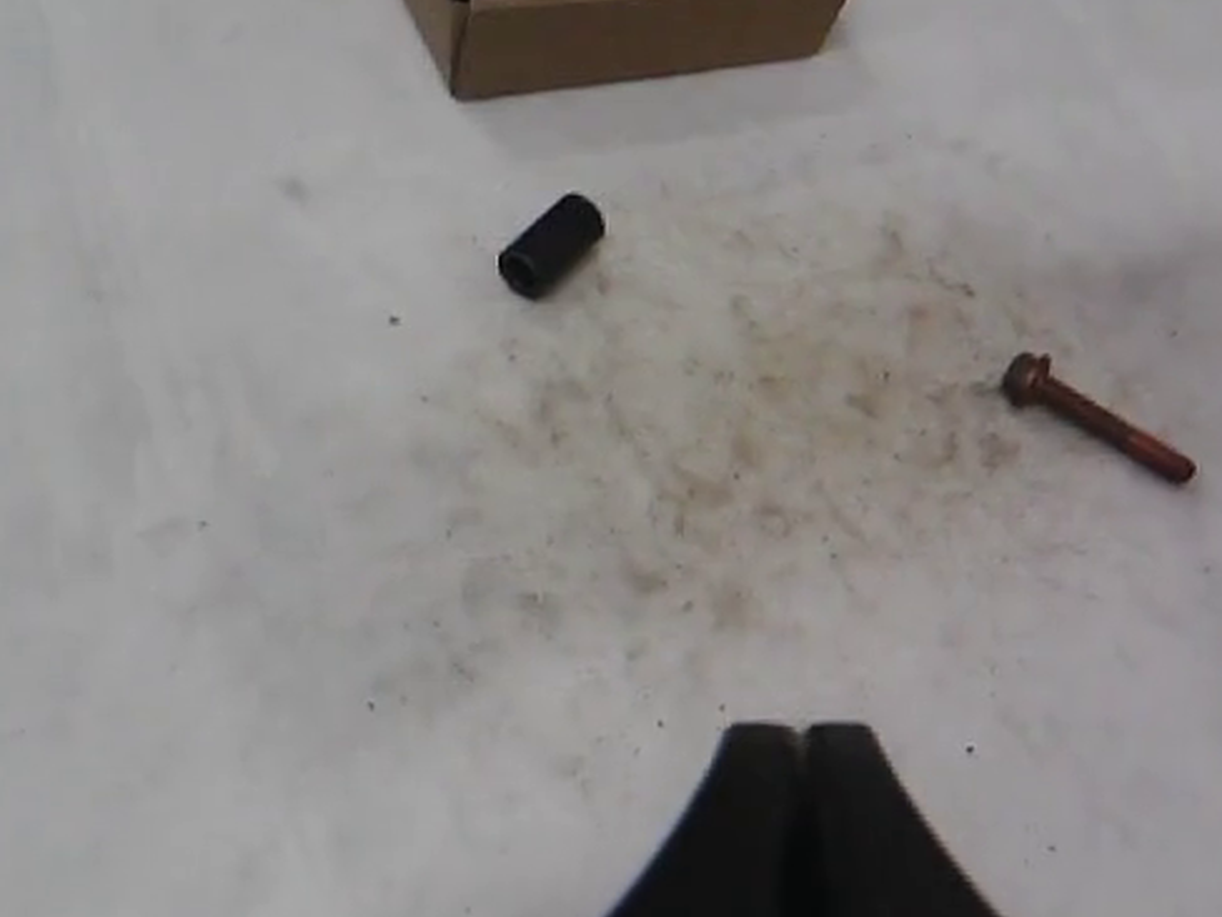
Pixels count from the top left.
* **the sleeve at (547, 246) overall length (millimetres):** 40
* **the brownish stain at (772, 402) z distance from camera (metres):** 0.399
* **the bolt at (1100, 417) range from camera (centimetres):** 42.8
